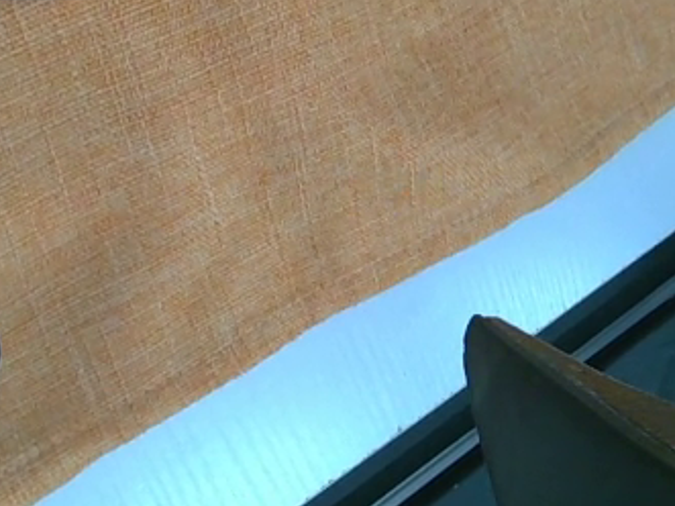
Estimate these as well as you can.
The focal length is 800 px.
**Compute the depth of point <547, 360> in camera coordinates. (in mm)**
122 mm.

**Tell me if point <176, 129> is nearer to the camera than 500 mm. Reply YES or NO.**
YES.

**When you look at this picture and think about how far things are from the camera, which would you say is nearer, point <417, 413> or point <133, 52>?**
Point <133, 52>.

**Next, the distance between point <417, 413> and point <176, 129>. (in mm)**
161 mm.

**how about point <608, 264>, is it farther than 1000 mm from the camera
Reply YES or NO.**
NO.

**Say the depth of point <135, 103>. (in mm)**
239 mm.

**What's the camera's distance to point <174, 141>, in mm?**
247 mm.

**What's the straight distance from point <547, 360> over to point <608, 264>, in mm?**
283 mm.

